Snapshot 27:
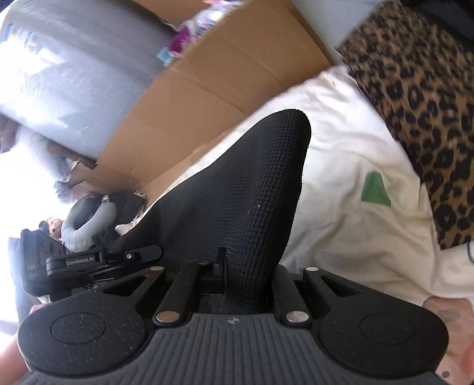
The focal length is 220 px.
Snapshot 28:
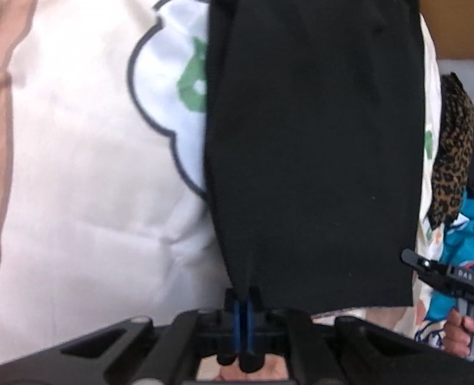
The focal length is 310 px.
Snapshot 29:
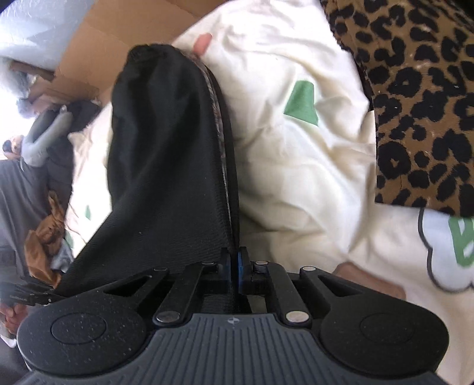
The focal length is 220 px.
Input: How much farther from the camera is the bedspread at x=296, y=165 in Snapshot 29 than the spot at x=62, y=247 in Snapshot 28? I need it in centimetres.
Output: 6.0 cm
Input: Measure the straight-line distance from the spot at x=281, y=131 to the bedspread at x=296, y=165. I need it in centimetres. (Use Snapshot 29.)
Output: approx. 3.9 cm
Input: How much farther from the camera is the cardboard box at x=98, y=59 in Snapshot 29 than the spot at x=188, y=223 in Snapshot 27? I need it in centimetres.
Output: 27.4 cm
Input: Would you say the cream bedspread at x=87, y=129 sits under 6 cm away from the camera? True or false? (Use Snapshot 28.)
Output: false
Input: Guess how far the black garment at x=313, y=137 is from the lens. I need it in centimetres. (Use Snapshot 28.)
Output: approx. 21.2 cm
